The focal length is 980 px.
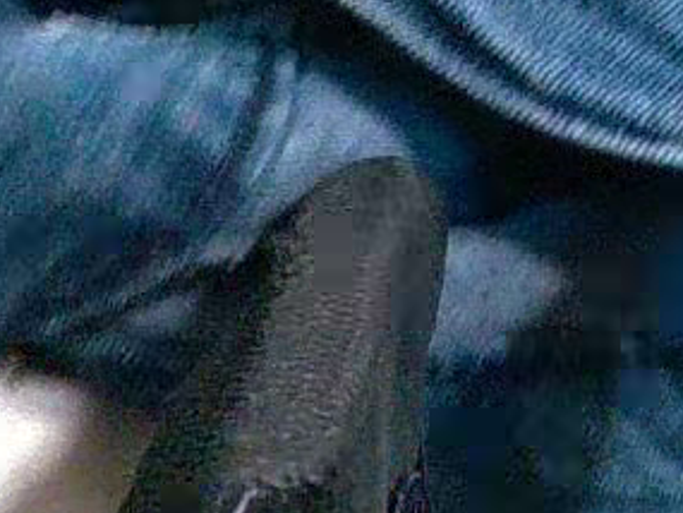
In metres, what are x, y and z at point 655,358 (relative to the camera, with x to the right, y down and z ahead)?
(0.037, 0.012, 0.111)

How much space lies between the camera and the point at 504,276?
112 mm

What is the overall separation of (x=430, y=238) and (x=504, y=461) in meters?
0.034

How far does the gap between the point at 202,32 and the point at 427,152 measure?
2.7 cm

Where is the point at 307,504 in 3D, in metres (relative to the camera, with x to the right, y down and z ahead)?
(-0.002, 0.015, 0.061)

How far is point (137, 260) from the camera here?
3.93 inches

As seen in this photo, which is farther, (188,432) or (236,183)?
(236,183)

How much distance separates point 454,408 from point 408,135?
33 mm

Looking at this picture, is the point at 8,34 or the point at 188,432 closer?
the point at 188,432

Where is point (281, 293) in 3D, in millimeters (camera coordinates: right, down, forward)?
(-4, 3, 75)

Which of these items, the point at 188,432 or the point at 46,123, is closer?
the point at 188,432

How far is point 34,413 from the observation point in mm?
108

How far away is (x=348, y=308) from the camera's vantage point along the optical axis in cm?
7.3

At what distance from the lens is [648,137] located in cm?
9.4

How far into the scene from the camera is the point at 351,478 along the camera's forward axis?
63 millimetres

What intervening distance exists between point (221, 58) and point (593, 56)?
1.50 inches

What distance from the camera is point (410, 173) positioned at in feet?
0.321

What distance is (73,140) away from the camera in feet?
0.311

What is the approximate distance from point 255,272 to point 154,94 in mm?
24

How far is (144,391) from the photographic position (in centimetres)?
10.8

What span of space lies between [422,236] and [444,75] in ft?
0.055
